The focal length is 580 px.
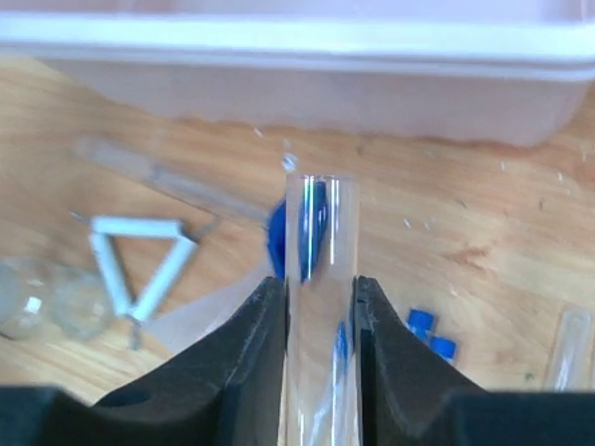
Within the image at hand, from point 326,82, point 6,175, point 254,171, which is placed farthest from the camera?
point 6,175

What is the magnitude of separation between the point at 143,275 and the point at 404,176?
164 millimetres

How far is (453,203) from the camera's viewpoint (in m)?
0.300

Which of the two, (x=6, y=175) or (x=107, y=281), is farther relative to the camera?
(x=6, y=175)

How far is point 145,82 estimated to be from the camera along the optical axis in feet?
0.901

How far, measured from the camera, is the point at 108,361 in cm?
34.7

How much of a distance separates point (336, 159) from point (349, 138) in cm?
1.5

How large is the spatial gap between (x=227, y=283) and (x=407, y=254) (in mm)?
103

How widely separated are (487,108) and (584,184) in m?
0.083

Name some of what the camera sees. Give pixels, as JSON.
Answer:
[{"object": "white wire triangle", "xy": [138, 263]}, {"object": "clear tube", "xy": [320, 250]}]

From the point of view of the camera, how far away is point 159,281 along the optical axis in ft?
1.109

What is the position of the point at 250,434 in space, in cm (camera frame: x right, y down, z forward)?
(-0.8, 3.6, 9.9)

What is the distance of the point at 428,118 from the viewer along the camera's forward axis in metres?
0.266

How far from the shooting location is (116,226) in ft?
1.153

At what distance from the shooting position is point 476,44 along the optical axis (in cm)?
16.5

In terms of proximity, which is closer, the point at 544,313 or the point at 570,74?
the point at 570,74

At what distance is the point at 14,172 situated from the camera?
0.402 metres

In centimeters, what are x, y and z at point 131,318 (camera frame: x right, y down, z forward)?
(-9.6, 5.6, 34.5)
